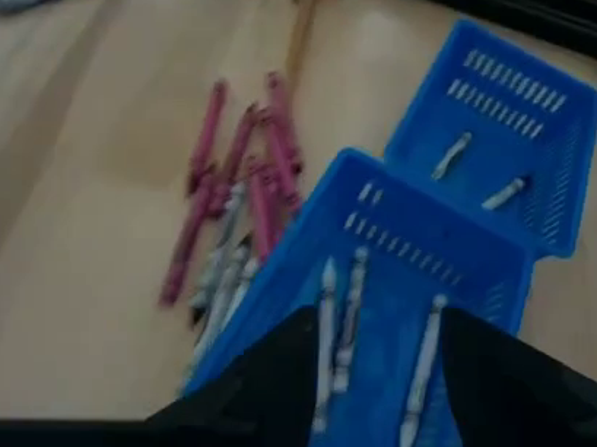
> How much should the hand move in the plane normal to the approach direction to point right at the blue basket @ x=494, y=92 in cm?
10.2 centimeters right and 4.5 centimeters up
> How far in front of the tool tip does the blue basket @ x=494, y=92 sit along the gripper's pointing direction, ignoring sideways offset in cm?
About 26.7 centimeters
